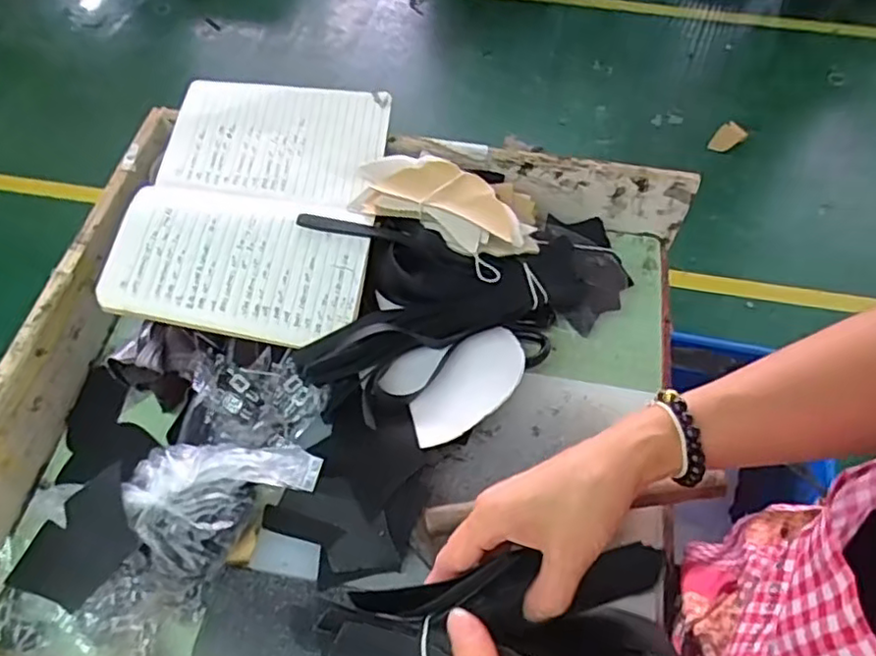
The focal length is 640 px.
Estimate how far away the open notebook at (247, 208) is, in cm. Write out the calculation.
Edges: (270, 85), (225, 335)
Actual size ≈ 23.2 cm
Apparent size = sqrt((270 - 225)^2 + (335 - 85)^2) = 254 px
Depth = focal length * actual size / apparent size = 640 * 23.2 / 254 = 58.5 cm
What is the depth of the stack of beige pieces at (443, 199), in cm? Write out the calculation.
Edges: (359, 172), (536, 242)
Actual size ≈ 17.8 cm
Apparent size = sqrt((536 - 359)^2 + (242 - 172)^2) = 190 px
Depth = focal length * actual size / apparent size = 640 * 17.8 / 190 = 60.0 cm
